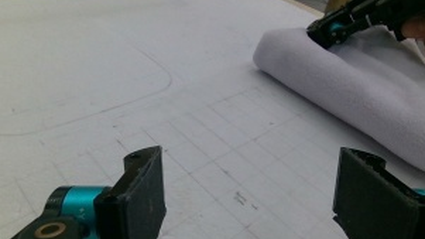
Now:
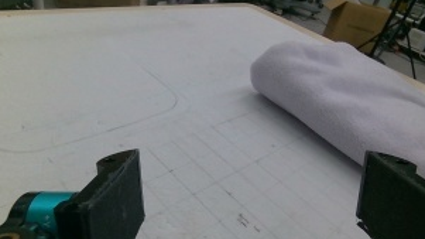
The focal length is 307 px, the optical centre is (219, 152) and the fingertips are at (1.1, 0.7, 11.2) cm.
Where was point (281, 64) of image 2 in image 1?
[285, 45]
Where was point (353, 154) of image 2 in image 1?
[362, 127]
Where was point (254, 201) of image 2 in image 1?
[252, 179]
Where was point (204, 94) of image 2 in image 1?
[199, 72]
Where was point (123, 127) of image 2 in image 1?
[116, 108]
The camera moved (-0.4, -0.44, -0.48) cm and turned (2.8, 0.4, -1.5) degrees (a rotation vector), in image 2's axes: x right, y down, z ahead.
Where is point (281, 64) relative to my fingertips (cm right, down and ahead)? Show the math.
Match in image 1: (285, 45)
Lens distortion: small
With the camera's turn undone = (285, 45) rotated by (-2.8, -0.4, 1.5) degrees = (284, 63)
Shift in x = 284 - 281 = 3 px, too small to triangulate
Depth by eye ≈ 26.4 cm
Right of the camera = (x - centre x) × depth / focal length = (281 - 219) × 26.4 / 307 = 5.3 cm
Down from the camera = (y - centre y) × depth / focal length = (64 - 152) × 26.4 / 307 = -7.6 cm
From the fingertips = (right, down, depth) - fingertips = (5.3, -7.6, 26.4) - (1.1, 0.7, 11.2) = (4.2, -8.3, 15.2) cm
Between the fingers? no
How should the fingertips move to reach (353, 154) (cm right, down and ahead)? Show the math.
Match in image 1: (362, 127)
Lens distortion: small
With the camera's turn undone = (362, 127) rotated by (-2.8, -0.4, 1.5) degrees = (359, 146)
Shift in y = 146 - 154 = -8 px, too small to triangulate
Depth by eye ≈ 23.3 cm
Right of the camera = (x - centre x) × depth / focal length = (353 - 219) × 23.3 / 307 = 10.2 cm
Down from the camera = (y - centre y) × depth / focal length = (154 - 152) × 23.3 / 307 = 0.2 cm
From the fingertips = (right, down, depth) - fingertips = (10.2, 0.2, 23.3) - (1.1, 0.7, 11.2) = (9.1, -0.5, 12.1) cm
Between the fingers? no
